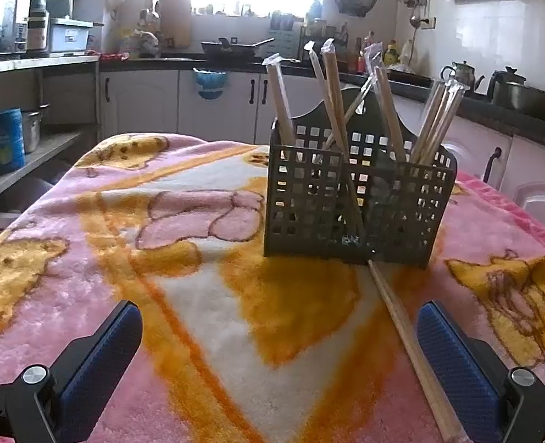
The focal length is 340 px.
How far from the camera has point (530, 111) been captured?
81.0cm

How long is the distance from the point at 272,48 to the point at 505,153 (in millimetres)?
1795

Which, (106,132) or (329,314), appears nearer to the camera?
(329,314)

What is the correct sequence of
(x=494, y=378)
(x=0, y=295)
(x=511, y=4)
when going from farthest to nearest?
(x=511, y=4)
(x=0, y=295)
(x=494, y=378)

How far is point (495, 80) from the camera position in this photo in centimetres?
99.7

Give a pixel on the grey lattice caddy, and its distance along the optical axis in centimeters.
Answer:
(358, 203), 32.8 centimeters

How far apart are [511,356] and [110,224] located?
41.4cm

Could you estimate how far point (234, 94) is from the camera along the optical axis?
5.331 ft

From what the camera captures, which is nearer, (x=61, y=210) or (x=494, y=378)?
(x=494, y=378)

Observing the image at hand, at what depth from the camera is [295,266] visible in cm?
31.3

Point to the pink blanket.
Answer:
[20, 281]

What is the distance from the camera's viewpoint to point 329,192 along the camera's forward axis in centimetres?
30.3

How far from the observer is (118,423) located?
0.498ft

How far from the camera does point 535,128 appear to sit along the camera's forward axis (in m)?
0.502

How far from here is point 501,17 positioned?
105.3 cm

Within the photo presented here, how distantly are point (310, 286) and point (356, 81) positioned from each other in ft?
4.516

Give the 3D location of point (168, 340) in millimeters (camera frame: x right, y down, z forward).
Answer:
(-72, 82, 217)

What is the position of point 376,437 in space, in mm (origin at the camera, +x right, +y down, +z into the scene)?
(59, 124, 159)

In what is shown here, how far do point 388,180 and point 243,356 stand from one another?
0.640 ft
